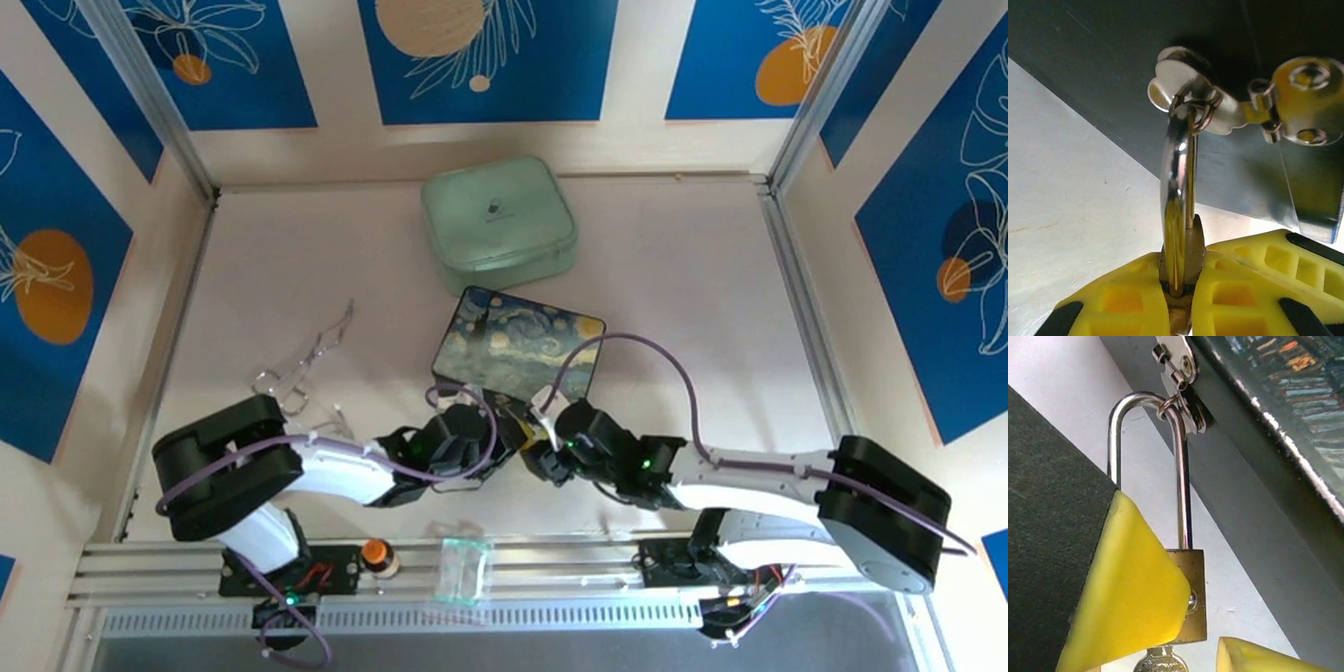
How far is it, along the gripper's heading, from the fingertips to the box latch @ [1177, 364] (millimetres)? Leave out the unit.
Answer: 32
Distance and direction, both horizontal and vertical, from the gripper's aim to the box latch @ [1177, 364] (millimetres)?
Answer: right: 5 and up: 72
